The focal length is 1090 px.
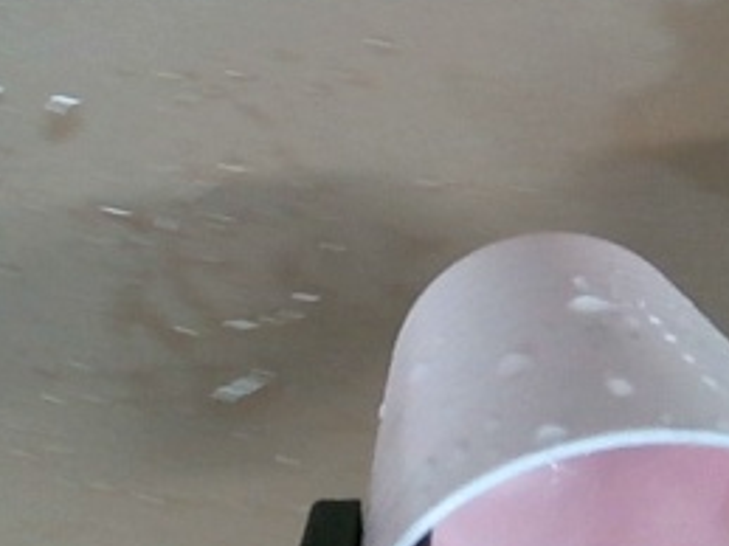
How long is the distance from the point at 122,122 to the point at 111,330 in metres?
0.06

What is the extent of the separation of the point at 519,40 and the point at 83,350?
0.14 m

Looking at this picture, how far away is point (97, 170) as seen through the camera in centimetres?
27.5

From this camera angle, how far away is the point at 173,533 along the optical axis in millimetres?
316

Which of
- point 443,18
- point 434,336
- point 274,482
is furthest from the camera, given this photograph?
point 274,482

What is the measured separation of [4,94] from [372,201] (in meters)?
0.09

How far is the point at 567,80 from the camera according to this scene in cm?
26.1

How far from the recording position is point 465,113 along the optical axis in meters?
0.27

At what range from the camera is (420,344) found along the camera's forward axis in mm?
181

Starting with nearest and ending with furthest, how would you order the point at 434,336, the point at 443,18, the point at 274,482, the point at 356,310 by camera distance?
the point at 434,336
the point at 443,18
the point at 356,310
the point at 274,482

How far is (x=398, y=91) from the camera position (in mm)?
264

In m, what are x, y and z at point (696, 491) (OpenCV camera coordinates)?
(0.060, 0.039, 0.196)

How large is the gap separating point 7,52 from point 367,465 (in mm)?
143

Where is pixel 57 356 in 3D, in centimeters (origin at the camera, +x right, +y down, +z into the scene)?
(-8.0, 2.1, 29.6)

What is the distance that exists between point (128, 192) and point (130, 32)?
41 mm

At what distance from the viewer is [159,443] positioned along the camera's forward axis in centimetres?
30.5

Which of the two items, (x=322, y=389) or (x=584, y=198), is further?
(x=322, y=389)

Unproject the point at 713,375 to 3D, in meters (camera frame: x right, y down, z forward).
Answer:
(0.045, 0.013, 0.139)

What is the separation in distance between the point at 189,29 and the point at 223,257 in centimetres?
5.9

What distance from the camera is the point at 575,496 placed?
209 mm

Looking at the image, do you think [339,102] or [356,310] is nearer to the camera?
[339,102]

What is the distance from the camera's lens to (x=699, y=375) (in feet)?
0.45
